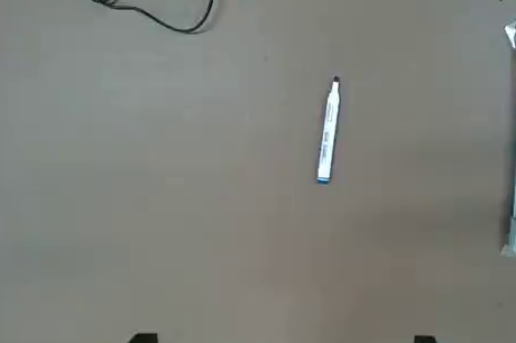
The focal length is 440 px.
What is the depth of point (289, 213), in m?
0.594
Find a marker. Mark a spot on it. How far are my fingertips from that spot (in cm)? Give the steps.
Where the fingertips would meet: pixel (288, 342), depth ≈ 15.6 cm
Marker: pixel (333, 100), depth ≈ 55.8 cm
Ahead = object depth - fingertip depth = 55.8 - 15.6 = 40.2 cm
Right of the fingertips ≈ 3.7 cm
Down from the fingertips ≈ -18.0 cm
Straight-line distance = √(ahead² + right² + down²) = √(40.2² + 3.7² + (-18.0)²) = 44.2 cm
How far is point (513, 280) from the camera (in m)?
0.607
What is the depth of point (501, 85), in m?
0.554
